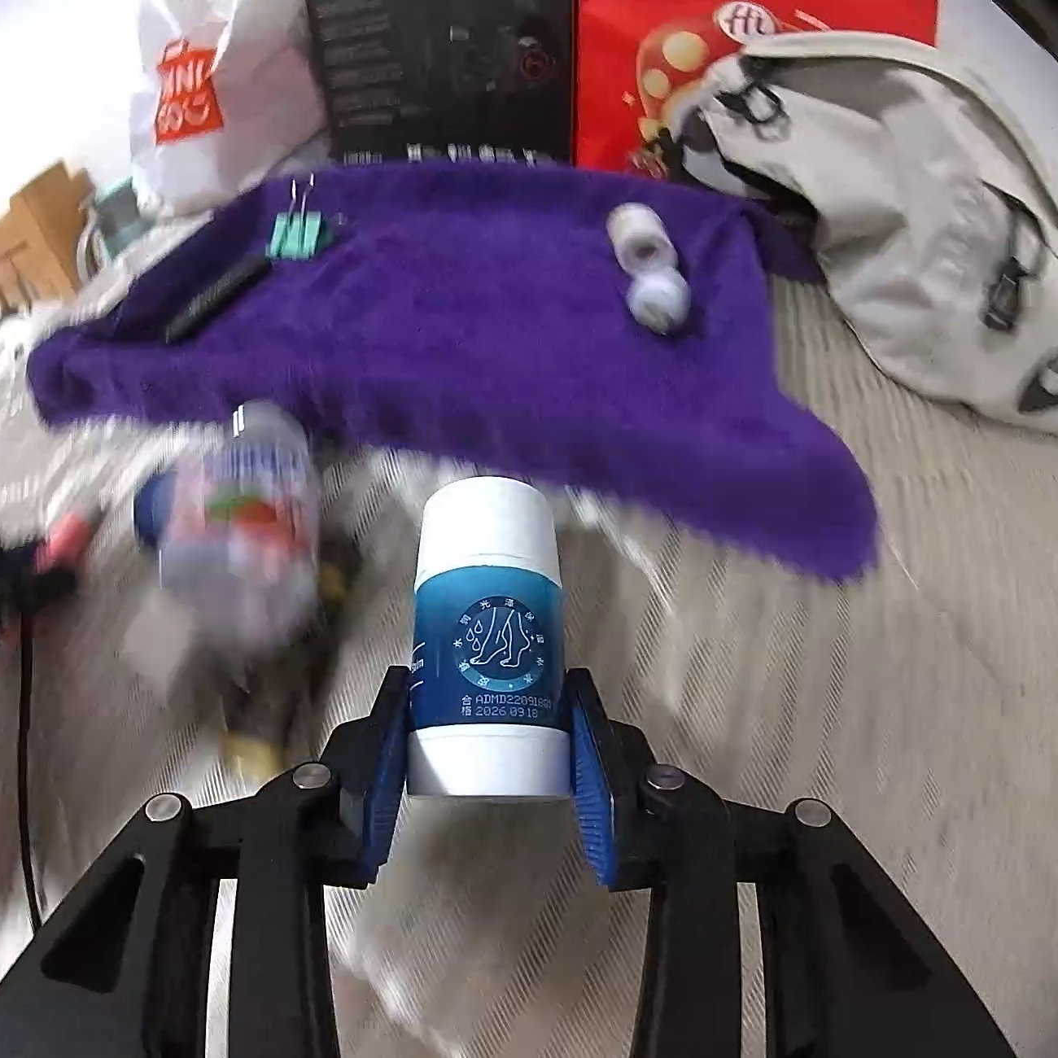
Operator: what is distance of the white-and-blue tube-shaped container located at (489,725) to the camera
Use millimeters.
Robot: 90 mm
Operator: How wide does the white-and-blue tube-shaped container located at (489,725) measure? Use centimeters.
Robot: 3.0 cm
